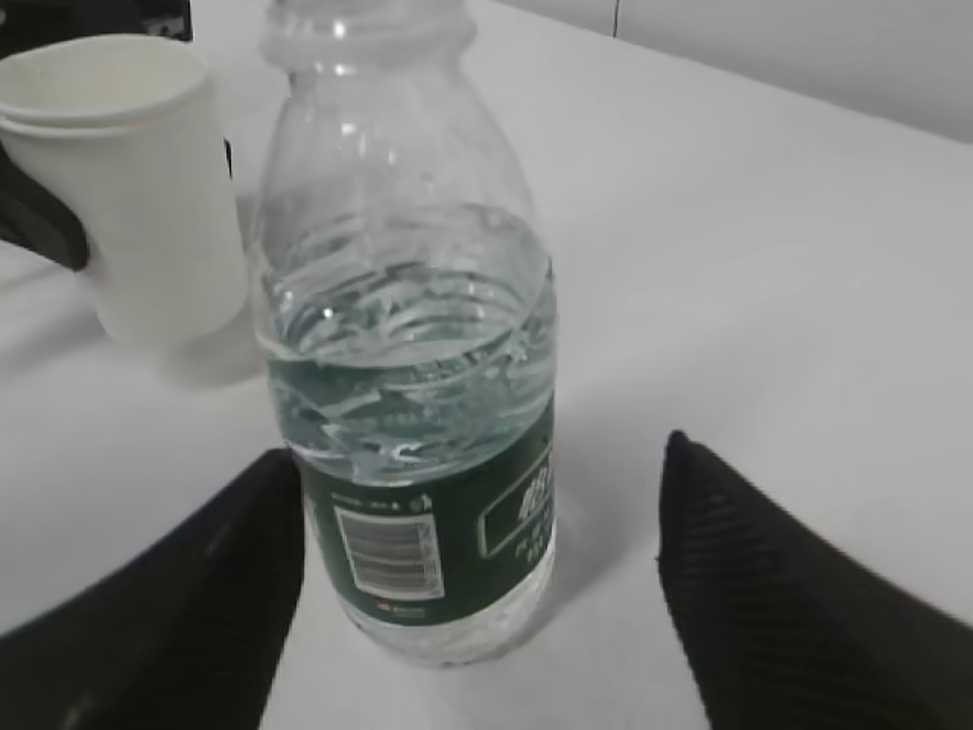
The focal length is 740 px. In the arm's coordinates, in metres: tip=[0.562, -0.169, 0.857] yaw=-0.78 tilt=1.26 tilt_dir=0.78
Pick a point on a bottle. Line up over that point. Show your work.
Bottle: at (411, 396)
Spot straight below the gripper: (475, 725)
Offset right in the picture: about -0.013 m
Offset up in the picture: about 0.023 m
Picture right, in the arm's axes = (cos(yaw), sin(yaw)) = (cos(-0.78), sin(-0.78)) = (0.711, -0.703)
Picture up, in the arm's axes = (-sin(yaw), cos(yaw)) = (0.703, 0.711)
Move = offset right * picture right + offset up * picture up = -0.013 * (0.711, -0.703) + 0.023 * (0.703, 0.711) = (0.007, 0.025) m
New position = tip + move = (0.562, -0.169) + (0.007, 0.025) = (0.569, -0.144) m
Length of the move = sqrt(0.007^2 + 0.025^2) = 0.026 m
Already lined up (within 0.02 m)? 0.026 >= 0.02, so no
